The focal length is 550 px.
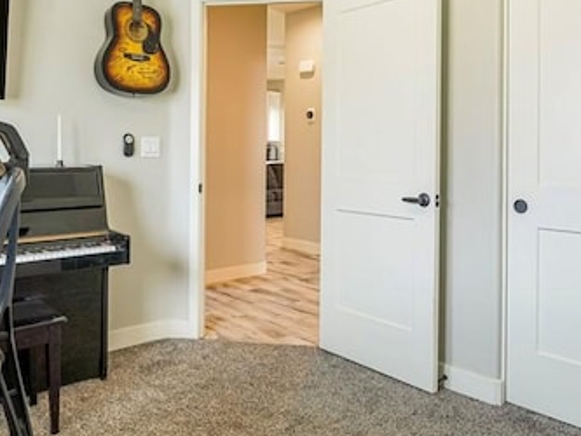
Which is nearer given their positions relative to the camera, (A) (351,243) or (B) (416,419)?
(B) (416,419)

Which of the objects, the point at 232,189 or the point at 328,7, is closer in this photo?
the point at 328,7

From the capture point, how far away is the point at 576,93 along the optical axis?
2281 mm

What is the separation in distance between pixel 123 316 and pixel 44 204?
3.10ft

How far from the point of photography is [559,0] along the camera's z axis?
2.28m

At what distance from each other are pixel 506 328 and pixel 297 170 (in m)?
3.87

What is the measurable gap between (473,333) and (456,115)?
103 cm

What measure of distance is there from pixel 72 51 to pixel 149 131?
2.01 ft

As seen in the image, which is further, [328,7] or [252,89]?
[252,89]

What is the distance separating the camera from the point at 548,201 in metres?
2.40

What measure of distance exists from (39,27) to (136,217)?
3.80ft

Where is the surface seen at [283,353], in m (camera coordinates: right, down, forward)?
(-0.04, 0.74, 3.19)

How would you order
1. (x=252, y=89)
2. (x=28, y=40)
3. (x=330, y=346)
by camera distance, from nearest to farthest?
(x=28, y=40)
(x=330, y=346)
(x=252, y=89)

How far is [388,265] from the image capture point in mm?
2875

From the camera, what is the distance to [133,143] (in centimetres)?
311

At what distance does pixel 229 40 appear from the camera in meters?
4.52

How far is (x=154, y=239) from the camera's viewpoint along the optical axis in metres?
3.30

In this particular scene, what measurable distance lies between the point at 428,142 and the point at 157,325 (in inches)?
74.8

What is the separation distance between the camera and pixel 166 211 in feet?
10.9

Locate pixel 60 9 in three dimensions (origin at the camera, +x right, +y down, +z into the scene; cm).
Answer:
(-122, -110, 279)

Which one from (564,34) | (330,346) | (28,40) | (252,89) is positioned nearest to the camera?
(564,34)

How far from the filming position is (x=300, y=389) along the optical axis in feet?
8.89

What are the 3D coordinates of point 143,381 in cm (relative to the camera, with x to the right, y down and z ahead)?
(-71, 78, 276)
